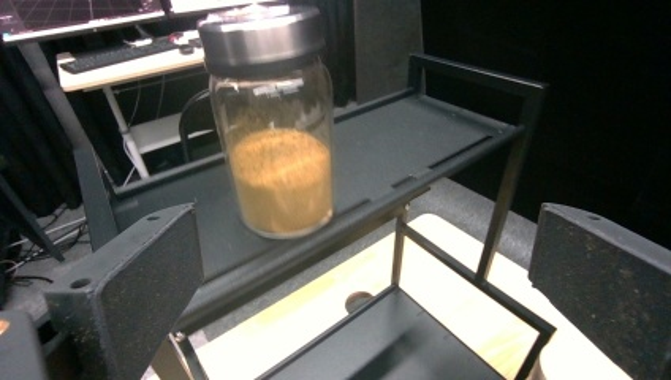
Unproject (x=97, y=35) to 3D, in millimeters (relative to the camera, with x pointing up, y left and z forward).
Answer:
(708, 1091, 1558)

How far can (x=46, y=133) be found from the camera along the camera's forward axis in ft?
5.248

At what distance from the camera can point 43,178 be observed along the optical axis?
1660 mm

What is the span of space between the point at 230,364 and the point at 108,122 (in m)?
1.710

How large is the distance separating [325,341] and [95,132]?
1.745 m

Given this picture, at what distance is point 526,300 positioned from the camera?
48.8 centimetres

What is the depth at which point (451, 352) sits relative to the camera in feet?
1.361

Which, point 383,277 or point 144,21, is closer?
point 383,277

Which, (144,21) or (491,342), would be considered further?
(144,21)

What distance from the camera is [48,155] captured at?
1609mm

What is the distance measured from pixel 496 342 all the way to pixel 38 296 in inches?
62.31

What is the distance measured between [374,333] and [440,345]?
0.272 ft

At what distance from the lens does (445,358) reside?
1.343ft

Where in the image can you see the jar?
(272, 135)

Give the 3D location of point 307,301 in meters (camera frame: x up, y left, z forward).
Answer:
(-0.164, 0.041, 0.507)

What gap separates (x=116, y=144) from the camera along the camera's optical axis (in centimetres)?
176.5

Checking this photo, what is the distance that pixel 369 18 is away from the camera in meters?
1.301

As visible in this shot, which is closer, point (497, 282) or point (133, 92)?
point (497, 282)
